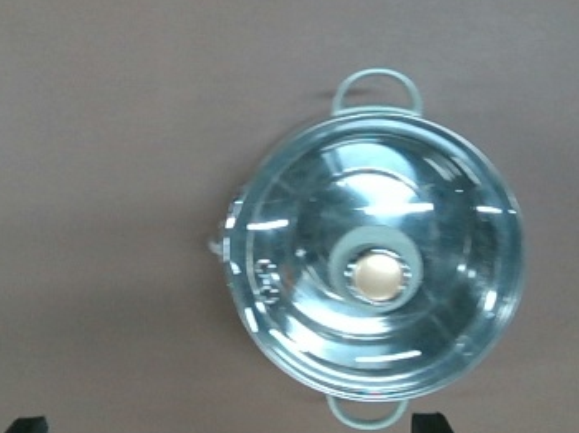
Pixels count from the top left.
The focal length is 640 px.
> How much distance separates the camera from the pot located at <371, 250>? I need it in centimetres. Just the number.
48.3
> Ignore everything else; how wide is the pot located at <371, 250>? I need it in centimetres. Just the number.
24.9
